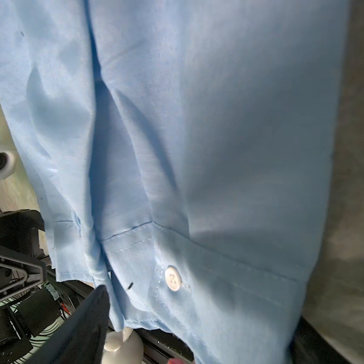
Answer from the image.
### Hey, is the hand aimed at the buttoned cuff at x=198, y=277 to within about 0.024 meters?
yes

